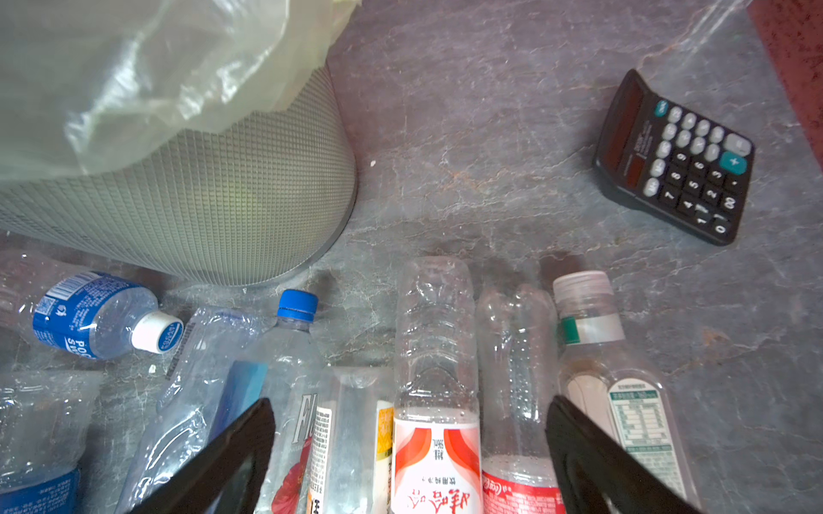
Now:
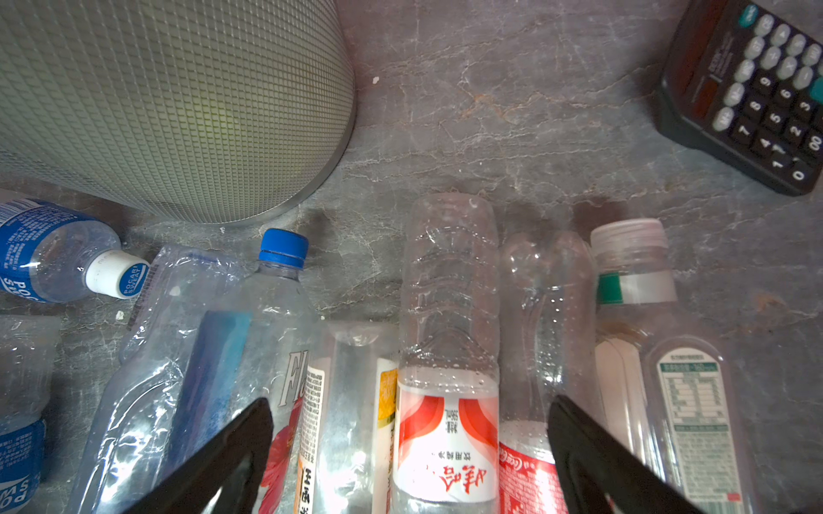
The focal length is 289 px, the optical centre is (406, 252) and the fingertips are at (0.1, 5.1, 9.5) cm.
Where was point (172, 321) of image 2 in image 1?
[204, 370]
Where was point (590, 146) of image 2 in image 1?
[549, 210]
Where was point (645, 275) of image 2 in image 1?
[599, 317]
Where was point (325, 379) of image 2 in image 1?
[332, 417]
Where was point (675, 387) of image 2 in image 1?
[623, 413]
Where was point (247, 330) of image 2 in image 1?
[265, 377]
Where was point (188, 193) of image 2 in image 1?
[223, 264]
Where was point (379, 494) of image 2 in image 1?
out of view
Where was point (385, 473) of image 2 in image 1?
[384, 503]
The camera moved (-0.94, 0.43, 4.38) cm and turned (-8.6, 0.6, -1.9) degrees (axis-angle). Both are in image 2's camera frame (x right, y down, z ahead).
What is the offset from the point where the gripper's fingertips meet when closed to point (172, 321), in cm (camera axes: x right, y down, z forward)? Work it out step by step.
Match in image 1: (204, 370)
Lens distortion: small
Without the rotation = (204, 370) rotated by (8.6, -0.6, 1.9) degrees = (206, 316)
Shift in x = 206 − 172 = 34 px
Pixels from centre = 206 − 406 = -200 px
Depth = (focal length × move right − pixels from centre × move ahead) / shift = (289 × (-0.94) − (-200) × 4.38) / 34 = (-271.66 − (-876)) / 34 = 604.34 / 34 = 17.8 cm
Right of the camera ≈ -14.4 cm
Down from the camera ≈ 4.0 cm
From the fingertips = (right, down, depth) − fingertips = (-14.4, 4.0, 17.8) − (0.1, 5.1, 9.5) = (-14.5, -1.1, 8.3) cm
Between the fingers? no
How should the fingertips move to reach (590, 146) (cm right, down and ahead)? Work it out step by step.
Match in image 1: (549, 210)
Lens distortion: small
Without the rotation = (549, 210) rotated by (8.6, -0.6, 1.9) degrees = (552, 170)
Shift in x = 552 − 590 = -38 px
Pixels from centre = 552 − 406 = 146 px
Depth = (focal length × move right − pixels from centre × move ahead) / shift = (289 × (-0.94) − 146 × 4.38) / (-38) = (-271.66 − 639.48) / (-38) = -911.14 / (-38) = 24.0 cm
Right of the camera ≈ 15.3 cm
Down from the camera ≈ -8.2 cm
From the fingertips = (right, down, depth) − fingertips = (15.3, -8.2, 24.0) − (0.1, 5.1, 9.5) = (15.2, -13.3, 14.5) cm
Between the fingers? no
